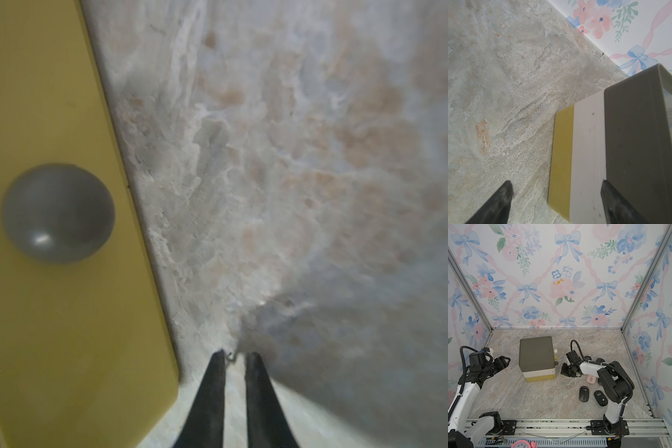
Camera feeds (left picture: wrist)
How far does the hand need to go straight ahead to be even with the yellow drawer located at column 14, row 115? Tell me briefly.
Roughly 2.5 cm ahead of the tips.
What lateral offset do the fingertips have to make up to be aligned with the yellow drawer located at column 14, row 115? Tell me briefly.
About 7.5 cm left.
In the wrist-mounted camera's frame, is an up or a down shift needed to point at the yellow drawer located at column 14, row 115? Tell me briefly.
Up, in its own frame.
